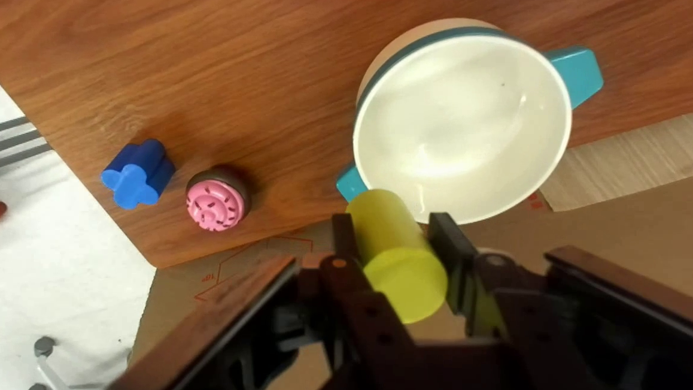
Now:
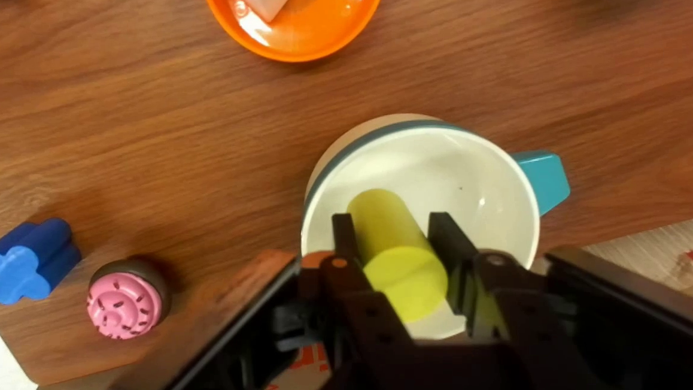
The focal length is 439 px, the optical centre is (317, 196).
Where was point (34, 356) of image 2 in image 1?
[151, 247]
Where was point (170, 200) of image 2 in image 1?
[241, 117]
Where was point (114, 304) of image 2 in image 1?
[207, 205]
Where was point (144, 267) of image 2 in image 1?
[226, 174]
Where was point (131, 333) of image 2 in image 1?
[224, 226]
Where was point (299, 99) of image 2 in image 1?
[344, 15]
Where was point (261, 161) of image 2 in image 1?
[314, 76]
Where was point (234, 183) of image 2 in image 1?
[293, 97]
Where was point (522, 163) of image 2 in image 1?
[557, 61]
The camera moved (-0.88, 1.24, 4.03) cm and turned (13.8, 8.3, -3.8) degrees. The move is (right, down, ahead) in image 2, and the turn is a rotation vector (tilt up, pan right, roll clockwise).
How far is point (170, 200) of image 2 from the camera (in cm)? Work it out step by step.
Match in image 1: (241, 117)
Lens distortion: small
Corrected for the turn = (241, 117) rotated by (-13.8, -8.3, 3.8) degrees = (177, 216)
Shift in y = 216 - 200 = 16 px
Pixels from centre = 216 - 196 = 20 px
Depth = (focal length · move down - pixels from centre · move ahead) / shift = (439 · 1.24 - 20 · 4.03) / 16 = (544.36 - 80.6) / 16 = 463.76 / 16 = 29.0 cm
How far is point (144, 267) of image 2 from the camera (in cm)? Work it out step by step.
Match in image 1: (226, 174)
Lens distortion: small
Corrected for the turn = (226, 174) rotated by (-13.8, -8.3, 3.8) degrees = (153, 274)
Shift in x = 153 - 144 = 9 px, too small to triangulate
Depth by eye ≈ 27.3 cm
